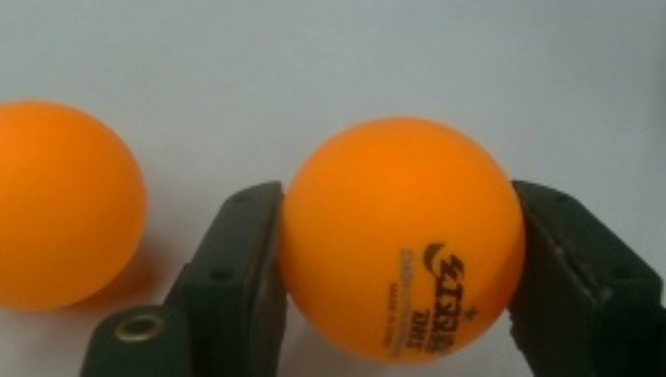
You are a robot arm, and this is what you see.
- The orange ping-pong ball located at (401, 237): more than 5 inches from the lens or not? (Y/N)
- N.
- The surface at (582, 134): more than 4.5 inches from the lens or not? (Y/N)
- Y.
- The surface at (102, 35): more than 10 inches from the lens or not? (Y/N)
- N.
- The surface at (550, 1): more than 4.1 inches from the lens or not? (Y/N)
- Y.
